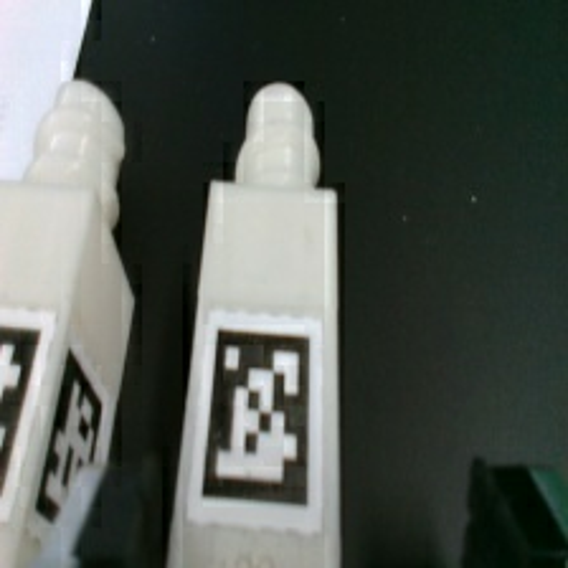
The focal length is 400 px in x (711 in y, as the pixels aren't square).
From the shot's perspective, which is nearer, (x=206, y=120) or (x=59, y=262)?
(x=59, y=262)

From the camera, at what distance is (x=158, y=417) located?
10.8 cm

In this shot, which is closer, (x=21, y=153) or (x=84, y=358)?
(x=84, y=358)

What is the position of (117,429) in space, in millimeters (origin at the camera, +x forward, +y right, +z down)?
(107, -45, 22)

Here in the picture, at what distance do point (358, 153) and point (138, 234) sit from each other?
0.074 m

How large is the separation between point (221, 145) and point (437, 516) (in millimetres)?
92

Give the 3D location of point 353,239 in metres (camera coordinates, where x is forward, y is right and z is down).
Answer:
(0.127, 0.021, -0.007)

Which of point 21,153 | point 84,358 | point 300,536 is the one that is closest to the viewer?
point 300,536

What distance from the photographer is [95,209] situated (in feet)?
0.310

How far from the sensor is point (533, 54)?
15.3 centimetres

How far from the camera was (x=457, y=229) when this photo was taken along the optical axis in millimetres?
128

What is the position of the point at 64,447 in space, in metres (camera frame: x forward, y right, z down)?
(0.085, -0.047, 0.020)

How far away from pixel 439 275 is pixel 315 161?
0.044m

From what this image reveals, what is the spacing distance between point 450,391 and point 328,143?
0.061 m

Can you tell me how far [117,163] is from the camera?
11.5 centimetres

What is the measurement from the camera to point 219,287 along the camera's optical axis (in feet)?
0.284

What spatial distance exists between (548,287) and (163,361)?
115 mm

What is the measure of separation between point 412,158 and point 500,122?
3.4 centimetres

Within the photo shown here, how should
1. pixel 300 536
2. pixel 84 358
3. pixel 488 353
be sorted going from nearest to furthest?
pixel 300 536
pixel 84 358
pixel 488 353

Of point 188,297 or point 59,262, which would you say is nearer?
point 59,262

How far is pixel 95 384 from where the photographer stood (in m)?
0.097

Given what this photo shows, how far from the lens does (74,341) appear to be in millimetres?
88

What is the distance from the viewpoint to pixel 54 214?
0.301 ft
